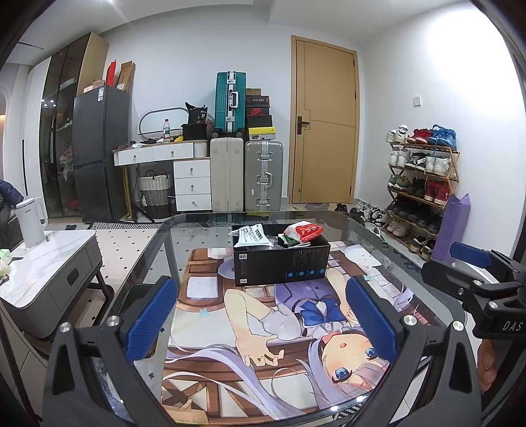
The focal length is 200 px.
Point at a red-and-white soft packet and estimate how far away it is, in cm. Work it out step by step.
Pixel: (302, 232)
Edges: (287, 227), (317, 236)
Apparent size = sqrt((317 - 287)^2 + (236 - 227)^2) = 31 px
Real size: about 5.9 cm
Depth = focal length * real size / apparent size = 200 * 5.9 / 31 = 38.1 cm
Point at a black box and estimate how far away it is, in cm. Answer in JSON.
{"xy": [256, 266], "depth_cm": 34.0}
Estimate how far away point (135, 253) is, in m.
1.217
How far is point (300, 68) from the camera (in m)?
1.879
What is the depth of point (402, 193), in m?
1.406
